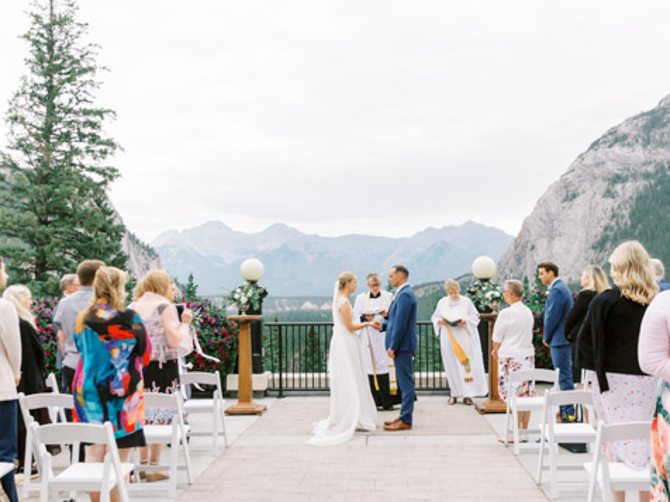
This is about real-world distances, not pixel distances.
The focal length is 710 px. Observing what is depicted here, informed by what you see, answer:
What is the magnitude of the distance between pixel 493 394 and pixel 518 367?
1.99 metres

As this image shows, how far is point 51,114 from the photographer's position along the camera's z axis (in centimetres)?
3443

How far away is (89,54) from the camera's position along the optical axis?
115ft

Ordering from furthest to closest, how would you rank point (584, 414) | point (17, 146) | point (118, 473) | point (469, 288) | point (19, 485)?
point (17, 146)
point (469, 288)
point (584, 414)
point (19, 485)
point (118, 473)

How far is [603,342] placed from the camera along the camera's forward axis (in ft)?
16.4

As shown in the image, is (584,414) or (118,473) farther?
(584,414)

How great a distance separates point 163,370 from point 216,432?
107 centimetres

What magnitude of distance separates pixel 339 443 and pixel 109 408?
3582 millimetres

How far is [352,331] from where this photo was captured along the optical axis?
8327mm

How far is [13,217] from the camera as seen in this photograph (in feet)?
107

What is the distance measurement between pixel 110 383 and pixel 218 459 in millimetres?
2760

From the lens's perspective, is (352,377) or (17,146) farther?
(17,146)

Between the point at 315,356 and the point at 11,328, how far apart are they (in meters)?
8.75

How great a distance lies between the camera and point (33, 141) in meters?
35.0

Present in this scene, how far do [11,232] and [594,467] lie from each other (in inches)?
1317

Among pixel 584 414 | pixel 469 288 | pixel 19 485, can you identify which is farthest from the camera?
pixel 469 288

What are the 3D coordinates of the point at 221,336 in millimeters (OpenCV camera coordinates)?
(-1795, 1368, 11375)

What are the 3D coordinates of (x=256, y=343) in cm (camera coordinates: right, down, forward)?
(-127, 152, 1166)

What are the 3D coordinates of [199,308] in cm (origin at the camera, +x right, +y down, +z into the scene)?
(-209, 89, 1107)

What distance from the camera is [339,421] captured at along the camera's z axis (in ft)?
27.6

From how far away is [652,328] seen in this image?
3.13m

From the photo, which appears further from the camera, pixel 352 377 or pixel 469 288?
pixel 469 288

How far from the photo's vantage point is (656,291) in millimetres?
5032
